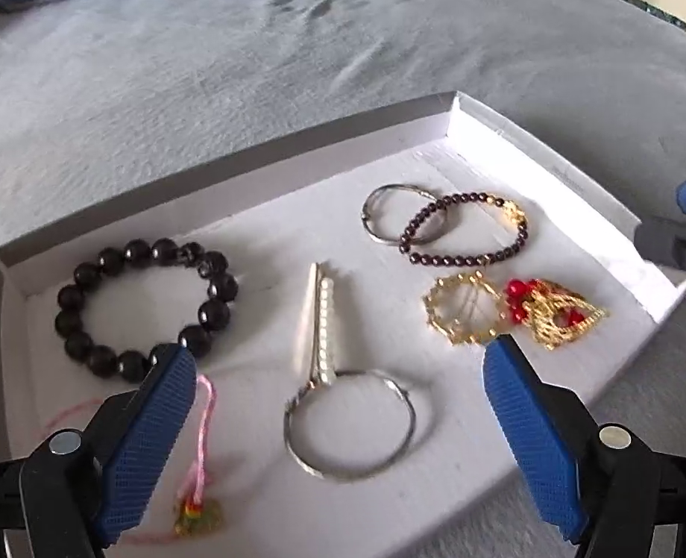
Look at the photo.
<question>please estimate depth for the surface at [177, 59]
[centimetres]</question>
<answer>approx. 38.4 centimetres</answer>
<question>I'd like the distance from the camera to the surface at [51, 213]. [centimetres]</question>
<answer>approx. 24.9 centimetres</answer>
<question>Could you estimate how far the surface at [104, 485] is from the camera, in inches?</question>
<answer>approx. 2.6 inches</answer>
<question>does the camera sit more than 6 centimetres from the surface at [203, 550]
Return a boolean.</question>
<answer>true</answer>
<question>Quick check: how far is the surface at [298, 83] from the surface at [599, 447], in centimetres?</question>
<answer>approx. 35.5 centimetres</answer>
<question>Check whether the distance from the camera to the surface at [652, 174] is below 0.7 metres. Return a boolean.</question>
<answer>true</answer>
